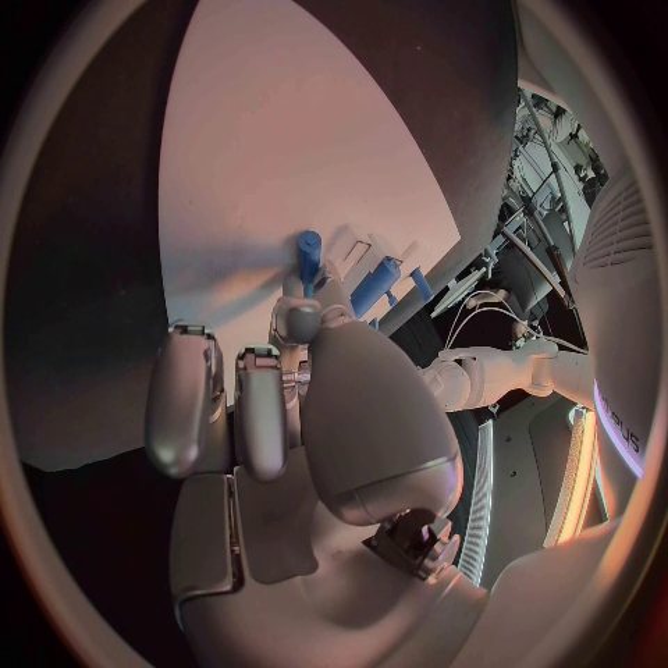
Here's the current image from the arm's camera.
[request] Along the viewing direction, how far away is the small blue peg at (308,255)? [cm] Number only.
[reply] 11.0
[request] Along the viewing direction, how far away is the spot at pixel (443,195)? [cm] Number only.
[reply] 15.4
[request] Along the viewing direction, how far away is the spot at pixel (451,400)? [cm] Number only.
[reply] 32.5
[request] Along the viewing direction, how far away is the spot at pixel (311,146)? [cm] Number only.
[reply] 7.0
[request] Along the viewing direction, how far away is the spot at pixel (304,164)? [cm] Number only.
[reply] 7.6
